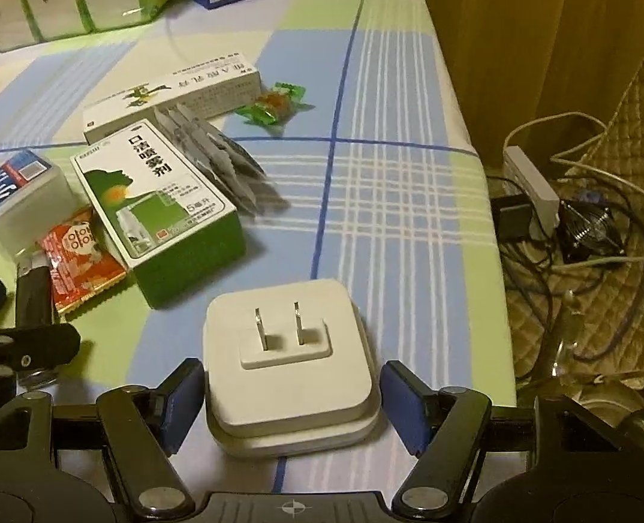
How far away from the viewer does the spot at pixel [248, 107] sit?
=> I'd estimate 0.286 meters.
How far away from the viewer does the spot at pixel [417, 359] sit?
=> I'd estimate 0.187 meters.
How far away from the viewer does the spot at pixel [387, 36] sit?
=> I'd estimate 0.374 meters.
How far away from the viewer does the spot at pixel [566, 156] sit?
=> I'd estimate 0.759 meters.
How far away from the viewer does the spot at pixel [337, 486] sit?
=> I'd estimate 0.154 meters.
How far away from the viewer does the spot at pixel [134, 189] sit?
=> I'd estimate 0.216 meters.
